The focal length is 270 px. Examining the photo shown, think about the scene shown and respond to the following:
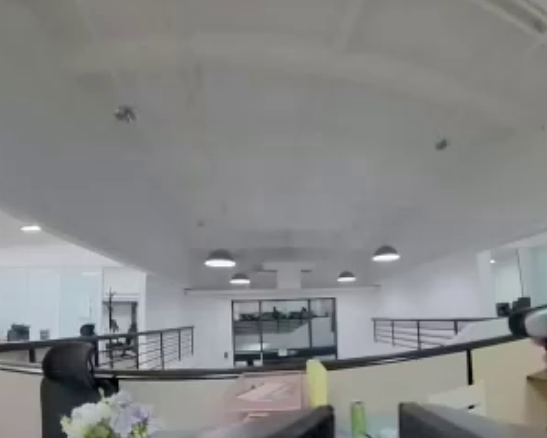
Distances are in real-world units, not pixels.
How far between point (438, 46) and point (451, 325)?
16.158 feet

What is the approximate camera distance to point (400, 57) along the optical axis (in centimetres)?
248.7

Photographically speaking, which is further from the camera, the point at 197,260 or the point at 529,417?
the point at 197,260

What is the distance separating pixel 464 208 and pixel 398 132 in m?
2.073

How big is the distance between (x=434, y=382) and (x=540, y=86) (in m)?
3.508

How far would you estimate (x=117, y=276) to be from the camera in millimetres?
5638

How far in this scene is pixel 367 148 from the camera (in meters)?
3.827

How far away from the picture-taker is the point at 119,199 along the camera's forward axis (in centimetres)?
400.0

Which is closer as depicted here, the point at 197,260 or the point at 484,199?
the point at 484,199

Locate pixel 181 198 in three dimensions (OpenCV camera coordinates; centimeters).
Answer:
(-166.2, -39.5, 517.2)

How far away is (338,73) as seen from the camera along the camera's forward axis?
9.185ft

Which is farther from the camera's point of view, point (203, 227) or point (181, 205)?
point (203, 227)

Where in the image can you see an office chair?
(66, 395)

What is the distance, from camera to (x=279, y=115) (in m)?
3.448

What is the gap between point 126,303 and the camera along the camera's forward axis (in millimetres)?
5559

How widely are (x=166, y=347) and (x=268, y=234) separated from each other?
3553 mm

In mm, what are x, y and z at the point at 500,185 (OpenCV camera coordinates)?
(3443, -690, 3378)

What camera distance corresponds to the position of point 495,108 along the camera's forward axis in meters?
2.684
